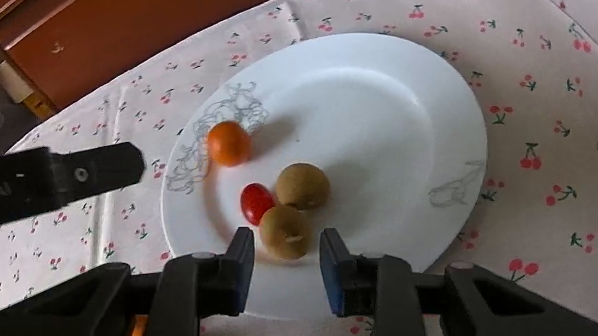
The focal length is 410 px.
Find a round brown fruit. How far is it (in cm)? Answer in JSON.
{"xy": [302, 185], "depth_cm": 21.4}
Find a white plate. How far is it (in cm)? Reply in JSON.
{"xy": [377, 111], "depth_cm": 25.3}
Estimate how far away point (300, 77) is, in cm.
29.6
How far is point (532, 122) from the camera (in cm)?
20.7
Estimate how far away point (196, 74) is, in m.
0.360
